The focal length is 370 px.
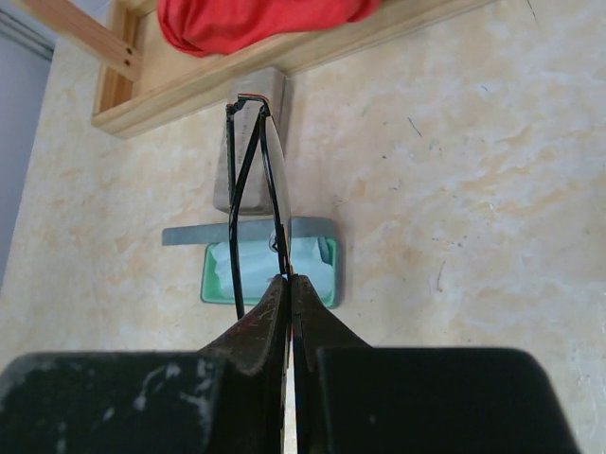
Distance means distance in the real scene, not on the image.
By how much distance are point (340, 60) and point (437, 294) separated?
10.57 inches

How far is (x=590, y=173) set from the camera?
0.271 m

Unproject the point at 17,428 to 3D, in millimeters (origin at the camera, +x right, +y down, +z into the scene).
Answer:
(-23, 16, 29)

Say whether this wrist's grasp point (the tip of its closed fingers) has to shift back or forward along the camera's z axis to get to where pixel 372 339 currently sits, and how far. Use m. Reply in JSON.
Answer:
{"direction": "forward", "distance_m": 0.174}

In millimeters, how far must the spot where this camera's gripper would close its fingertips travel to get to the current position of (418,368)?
117

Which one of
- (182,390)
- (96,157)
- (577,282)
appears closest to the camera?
(182,390)

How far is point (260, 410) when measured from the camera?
52 millimetres

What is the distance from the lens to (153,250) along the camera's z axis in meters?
0.484

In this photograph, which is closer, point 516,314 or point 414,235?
point 516,314

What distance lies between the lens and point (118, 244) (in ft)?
1.715

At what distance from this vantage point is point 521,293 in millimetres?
276

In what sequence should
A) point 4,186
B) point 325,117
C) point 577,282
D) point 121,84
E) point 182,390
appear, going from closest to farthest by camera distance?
point 182,390
point 577,282
point 325,117
point 121,84
point 4,186

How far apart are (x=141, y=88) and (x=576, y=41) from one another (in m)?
0.549

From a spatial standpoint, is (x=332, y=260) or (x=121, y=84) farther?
(x=121, y=84)

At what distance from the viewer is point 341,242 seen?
1.169ft

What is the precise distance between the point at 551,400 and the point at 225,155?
404mm

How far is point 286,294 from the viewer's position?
0.121m

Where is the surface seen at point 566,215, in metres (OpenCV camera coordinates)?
(0.196, -0.011, 0.273)

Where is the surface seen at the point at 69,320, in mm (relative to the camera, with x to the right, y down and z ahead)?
(-344, 133, 541)

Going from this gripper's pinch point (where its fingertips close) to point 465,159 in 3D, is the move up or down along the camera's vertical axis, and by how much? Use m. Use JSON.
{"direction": "up", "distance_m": 0.081}

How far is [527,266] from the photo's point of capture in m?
0.278

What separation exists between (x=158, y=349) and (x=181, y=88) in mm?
318

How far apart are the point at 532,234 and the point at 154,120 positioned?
480 millimetres

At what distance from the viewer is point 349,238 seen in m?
0.354

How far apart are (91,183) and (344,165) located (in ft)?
1.438

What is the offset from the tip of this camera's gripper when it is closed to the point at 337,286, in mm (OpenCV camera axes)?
(36, 32, 197)

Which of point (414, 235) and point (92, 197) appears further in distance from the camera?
point (92, 197)
